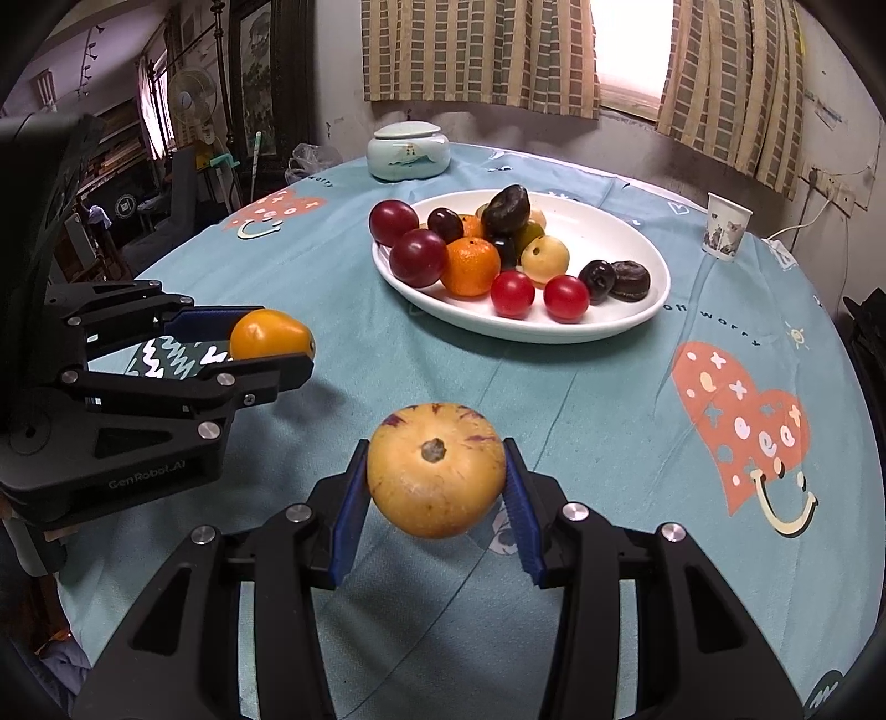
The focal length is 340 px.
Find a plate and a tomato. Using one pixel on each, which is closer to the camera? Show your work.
Plate: at (588, 231), depth ≈ 31.6 cm
Tomato: at (512, 293), depth ≈ 21.8 cm
Depths: 21.8 < 31.6
Answer: tomato
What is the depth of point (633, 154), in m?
0.790
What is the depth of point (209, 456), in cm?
8.1
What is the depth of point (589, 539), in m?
0.065
